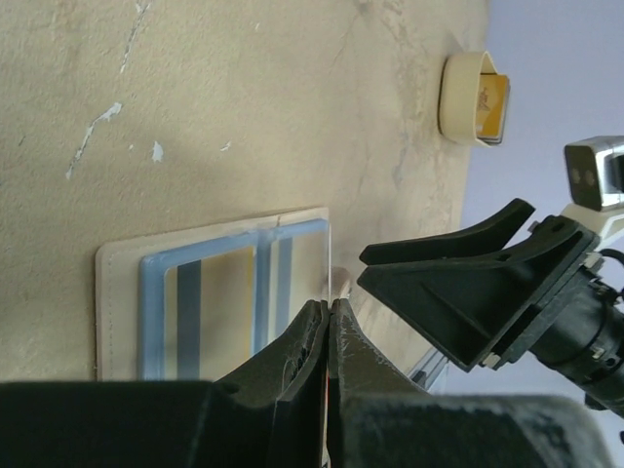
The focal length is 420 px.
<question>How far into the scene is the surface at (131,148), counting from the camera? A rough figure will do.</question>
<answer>0.15 m</answer>
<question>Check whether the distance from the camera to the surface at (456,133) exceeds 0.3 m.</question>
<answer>yes</answer>
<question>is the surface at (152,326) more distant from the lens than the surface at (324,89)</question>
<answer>no</answer>
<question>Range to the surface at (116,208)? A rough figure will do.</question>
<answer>0.15 m</answer>
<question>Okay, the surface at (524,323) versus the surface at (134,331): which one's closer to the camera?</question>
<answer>the surface at (134,331)</answer>
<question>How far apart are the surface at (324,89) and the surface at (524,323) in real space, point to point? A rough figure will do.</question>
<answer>0.18 m</answer>
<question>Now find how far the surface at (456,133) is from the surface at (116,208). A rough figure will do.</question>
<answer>0.43 m</answer>
